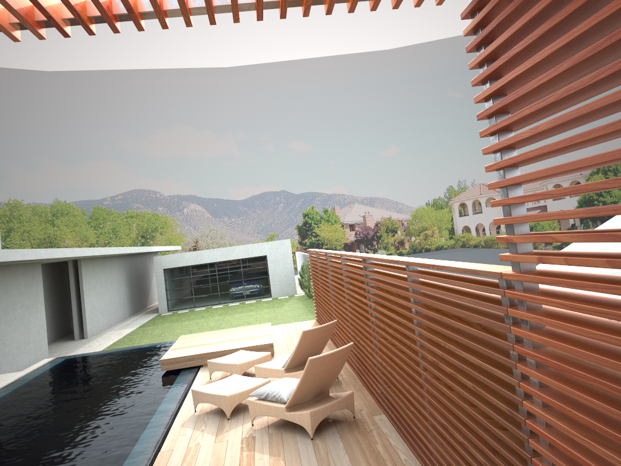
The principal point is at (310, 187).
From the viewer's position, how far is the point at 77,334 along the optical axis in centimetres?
2005

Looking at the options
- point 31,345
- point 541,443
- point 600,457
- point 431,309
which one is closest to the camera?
point 600,457

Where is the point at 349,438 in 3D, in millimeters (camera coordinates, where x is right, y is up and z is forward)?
(389, -2487, 5326)

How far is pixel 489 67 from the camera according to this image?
243cm

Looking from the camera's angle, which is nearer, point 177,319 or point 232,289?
point 177,319

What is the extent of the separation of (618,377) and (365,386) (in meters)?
5.41

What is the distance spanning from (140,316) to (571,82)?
26.4 meters

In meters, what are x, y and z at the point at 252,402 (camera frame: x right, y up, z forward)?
(-0.65, -2.42, 6.04)

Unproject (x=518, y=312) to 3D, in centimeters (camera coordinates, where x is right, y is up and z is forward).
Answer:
(94, -57, 243)

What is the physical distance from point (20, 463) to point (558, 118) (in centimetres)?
651

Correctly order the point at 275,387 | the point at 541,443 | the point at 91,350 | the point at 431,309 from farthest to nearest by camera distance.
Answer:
the point at 91,350, the point at 275,387, the point at 431,309, the point at 541,443

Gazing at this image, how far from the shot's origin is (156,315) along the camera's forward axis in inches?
1000

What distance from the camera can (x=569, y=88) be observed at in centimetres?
185

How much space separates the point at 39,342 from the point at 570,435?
1681cm

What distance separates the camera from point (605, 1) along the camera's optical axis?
173 cm

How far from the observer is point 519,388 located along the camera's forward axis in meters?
2.59

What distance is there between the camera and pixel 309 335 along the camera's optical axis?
23.6 ft

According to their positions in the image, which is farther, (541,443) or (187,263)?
(187,263)

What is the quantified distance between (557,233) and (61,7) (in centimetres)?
232

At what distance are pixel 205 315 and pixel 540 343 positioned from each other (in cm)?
2190

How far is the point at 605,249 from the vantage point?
12.6m

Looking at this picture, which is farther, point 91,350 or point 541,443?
point 91,350

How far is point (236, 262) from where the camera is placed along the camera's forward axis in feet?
88.1
